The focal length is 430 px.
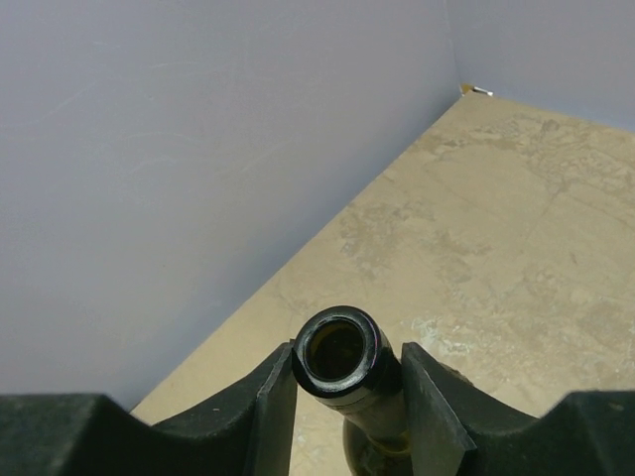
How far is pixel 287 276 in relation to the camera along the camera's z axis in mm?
563

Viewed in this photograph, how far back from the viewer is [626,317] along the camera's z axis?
35.8cm

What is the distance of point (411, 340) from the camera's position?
1.425 feet

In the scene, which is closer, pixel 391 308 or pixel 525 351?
pixel 525 351

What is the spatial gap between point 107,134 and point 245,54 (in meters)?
0.163

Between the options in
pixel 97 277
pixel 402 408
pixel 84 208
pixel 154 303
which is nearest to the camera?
pixel 402 408

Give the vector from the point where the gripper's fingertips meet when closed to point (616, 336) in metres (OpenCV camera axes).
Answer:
(0.252, 0.049, 0.207)

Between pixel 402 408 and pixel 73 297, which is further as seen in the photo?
pixel 73 297

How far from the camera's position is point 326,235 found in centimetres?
58.0

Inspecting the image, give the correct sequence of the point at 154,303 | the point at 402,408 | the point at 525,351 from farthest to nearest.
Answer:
the point at 154,303
the point at 525,351
the point at 402,408

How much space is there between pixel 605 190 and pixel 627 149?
68 millimetres

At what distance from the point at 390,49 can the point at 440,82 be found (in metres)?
0.118

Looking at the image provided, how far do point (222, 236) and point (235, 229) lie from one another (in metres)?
0.018

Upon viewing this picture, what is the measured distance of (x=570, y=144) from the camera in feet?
1.643

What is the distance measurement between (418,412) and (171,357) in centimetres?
52.6

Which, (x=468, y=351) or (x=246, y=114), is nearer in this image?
(x=468, y=351)

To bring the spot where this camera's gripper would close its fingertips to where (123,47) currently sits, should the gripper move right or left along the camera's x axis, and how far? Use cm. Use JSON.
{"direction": "left", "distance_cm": 18.8}

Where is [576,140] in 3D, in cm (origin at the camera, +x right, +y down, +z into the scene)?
(31.9, -12.0, 50.0)

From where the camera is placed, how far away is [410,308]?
457 mm

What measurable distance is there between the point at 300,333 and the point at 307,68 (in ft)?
1.457

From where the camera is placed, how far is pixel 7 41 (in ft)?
1.210

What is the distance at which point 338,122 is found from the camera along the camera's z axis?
575 millimetres

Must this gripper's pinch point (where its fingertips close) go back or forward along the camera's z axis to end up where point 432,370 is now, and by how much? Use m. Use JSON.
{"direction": "back", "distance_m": 0.041}

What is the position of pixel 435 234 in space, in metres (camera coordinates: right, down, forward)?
(0.141, -0.004, 0.503)

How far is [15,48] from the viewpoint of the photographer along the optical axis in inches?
14.68

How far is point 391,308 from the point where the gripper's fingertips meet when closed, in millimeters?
332

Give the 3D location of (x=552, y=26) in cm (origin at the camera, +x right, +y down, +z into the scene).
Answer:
(27.6, -24.9, 48.2)
